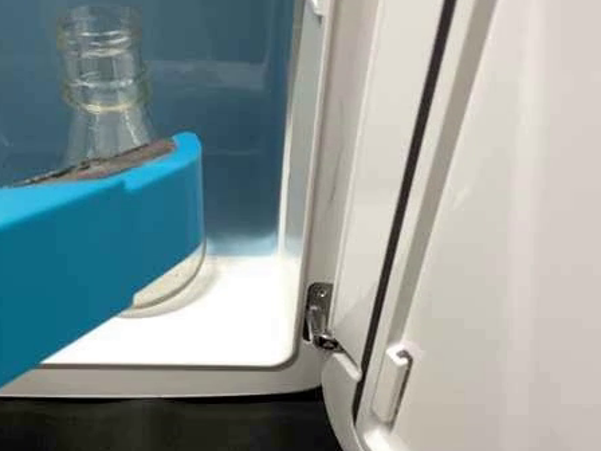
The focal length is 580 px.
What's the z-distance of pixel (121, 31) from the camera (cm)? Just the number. 23.0
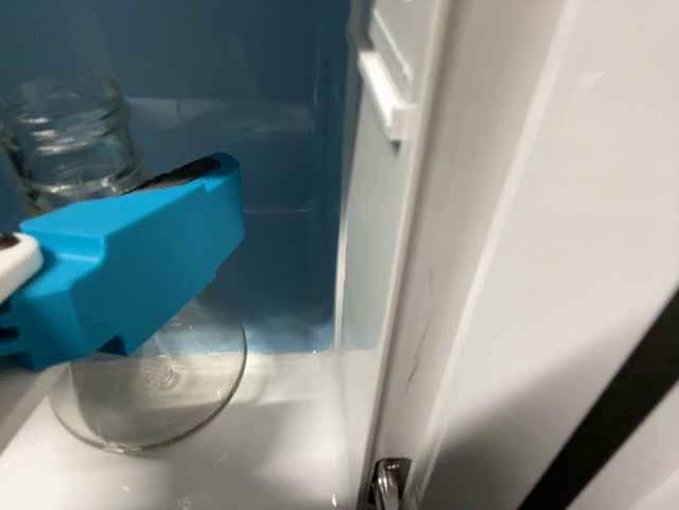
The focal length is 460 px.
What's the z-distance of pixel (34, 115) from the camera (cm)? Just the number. 12.3
